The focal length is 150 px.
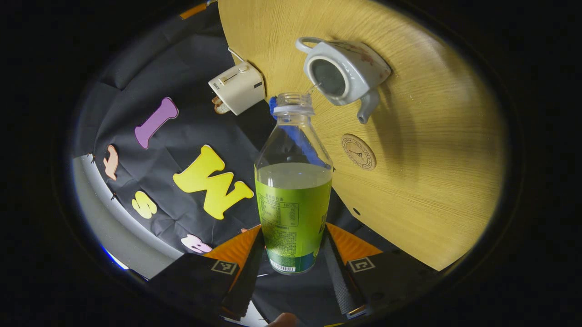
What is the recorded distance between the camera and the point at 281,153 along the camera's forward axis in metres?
0.094

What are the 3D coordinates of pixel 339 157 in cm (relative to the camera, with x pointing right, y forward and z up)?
(13.2, 37.7, 2.8)

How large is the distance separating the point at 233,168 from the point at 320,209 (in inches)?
22.78

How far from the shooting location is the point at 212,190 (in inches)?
24.15

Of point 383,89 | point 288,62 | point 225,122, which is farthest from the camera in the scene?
point 225,122

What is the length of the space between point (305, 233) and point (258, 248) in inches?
1.78

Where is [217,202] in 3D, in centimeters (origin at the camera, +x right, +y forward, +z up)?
(-36.4, 63.4, -20.1)

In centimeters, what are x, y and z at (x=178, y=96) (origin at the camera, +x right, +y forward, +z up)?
(-56.4, 48.0, 40.3)

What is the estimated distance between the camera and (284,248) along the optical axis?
10.4 cm

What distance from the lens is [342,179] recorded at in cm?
49.3

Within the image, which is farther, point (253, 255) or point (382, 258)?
point (253, 255)

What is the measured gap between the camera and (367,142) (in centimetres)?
22.0

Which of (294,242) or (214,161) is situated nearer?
(294,242)

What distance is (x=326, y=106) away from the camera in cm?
24.3

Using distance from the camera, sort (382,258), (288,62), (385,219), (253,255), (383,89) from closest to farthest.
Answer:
(382,258), (253,255), (383,89), (288,62), (385,219)

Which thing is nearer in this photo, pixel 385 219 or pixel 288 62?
pixel 288 62

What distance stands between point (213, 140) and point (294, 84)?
468 millimetres

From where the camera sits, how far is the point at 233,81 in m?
0.336

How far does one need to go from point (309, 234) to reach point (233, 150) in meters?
0.573

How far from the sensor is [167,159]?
0.537 m

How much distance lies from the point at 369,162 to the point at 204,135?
0.636 metres

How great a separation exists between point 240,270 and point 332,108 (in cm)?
27.6

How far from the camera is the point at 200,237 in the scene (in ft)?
2.227
